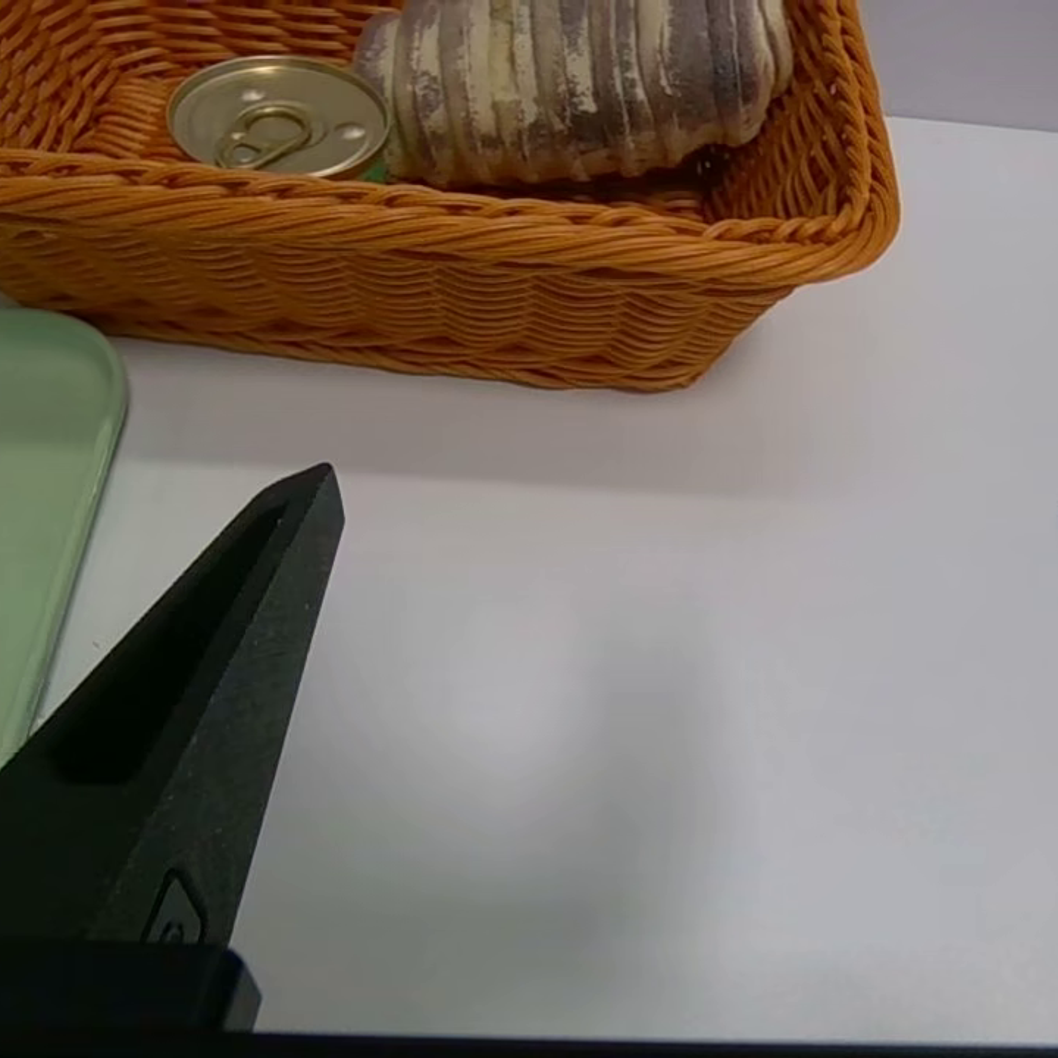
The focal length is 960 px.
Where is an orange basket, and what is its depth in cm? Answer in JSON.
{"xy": [406, 278], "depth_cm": 26.0}
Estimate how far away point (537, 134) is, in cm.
32.0
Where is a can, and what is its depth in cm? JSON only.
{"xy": [275, 116], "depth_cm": 30.5}
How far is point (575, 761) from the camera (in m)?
0.252
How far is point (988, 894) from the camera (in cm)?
24.5
